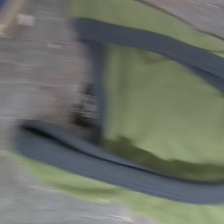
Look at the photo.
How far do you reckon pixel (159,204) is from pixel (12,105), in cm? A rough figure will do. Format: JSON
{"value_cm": 16}
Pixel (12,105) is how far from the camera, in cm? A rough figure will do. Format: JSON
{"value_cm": 26}
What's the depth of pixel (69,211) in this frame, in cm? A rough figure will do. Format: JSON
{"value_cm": 23}
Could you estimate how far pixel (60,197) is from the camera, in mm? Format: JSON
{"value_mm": 234}
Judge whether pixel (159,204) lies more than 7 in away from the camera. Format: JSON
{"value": true}
